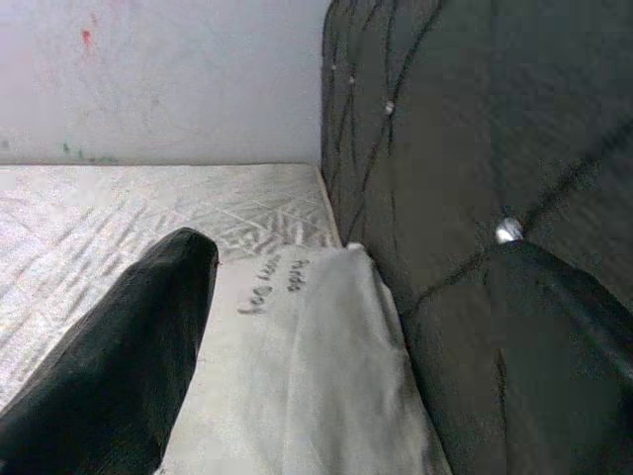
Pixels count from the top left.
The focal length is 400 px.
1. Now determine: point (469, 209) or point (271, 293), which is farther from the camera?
Point (271, 293).
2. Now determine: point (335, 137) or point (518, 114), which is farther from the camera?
Point (335, 137).
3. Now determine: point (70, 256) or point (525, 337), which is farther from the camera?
Point (70, 256).
